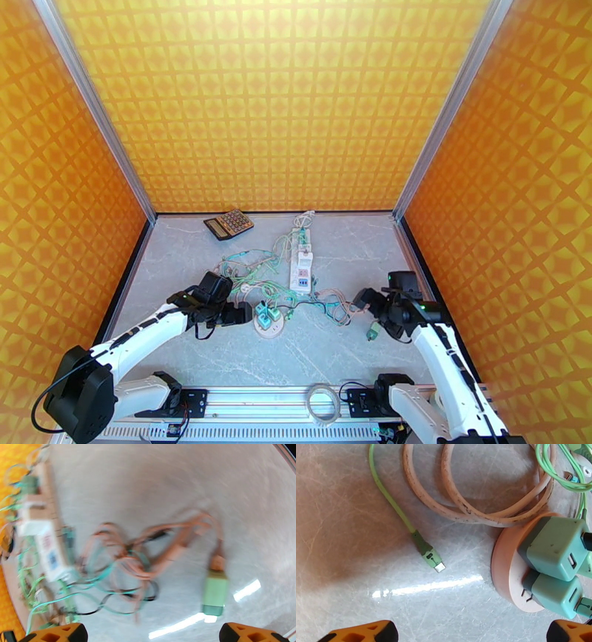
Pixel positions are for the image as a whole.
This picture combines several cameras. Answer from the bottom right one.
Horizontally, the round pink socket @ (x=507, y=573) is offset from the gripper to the right.
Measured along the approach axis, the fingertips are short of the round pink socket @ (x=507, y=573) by 2.3 inches.
